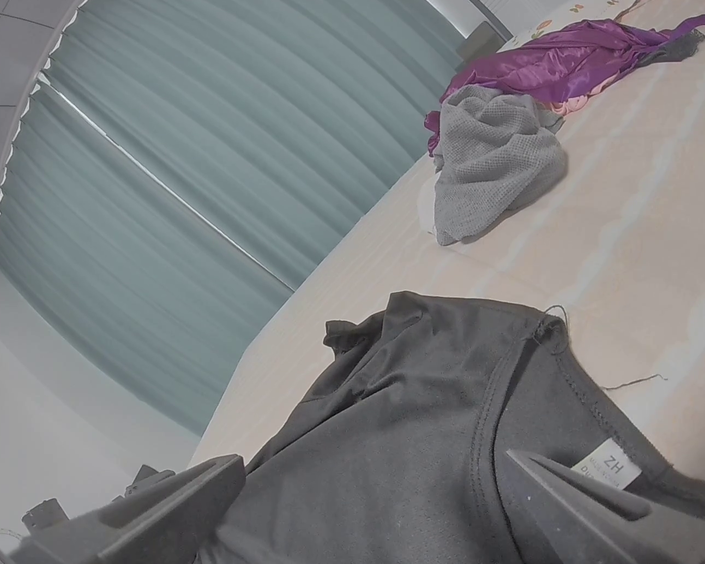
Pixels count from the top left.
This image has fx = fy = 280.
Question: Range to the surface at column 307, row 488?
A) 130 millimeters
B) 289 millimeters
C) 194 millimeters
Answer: C

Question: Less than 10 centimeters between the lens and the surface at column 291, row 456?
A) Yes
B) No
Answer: B

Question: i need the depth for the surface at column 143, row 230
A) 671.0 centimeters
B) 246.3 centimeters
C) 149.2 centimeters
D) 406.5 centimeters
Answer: C

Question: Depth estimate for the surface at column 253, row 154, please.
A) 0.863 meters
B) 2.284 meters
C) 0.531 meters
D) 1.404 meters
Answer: D

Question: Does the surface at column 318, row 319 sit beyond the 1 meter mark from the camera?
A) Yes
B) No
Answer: B

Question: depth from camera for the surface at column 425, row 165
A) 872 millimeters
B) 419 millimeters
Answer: A

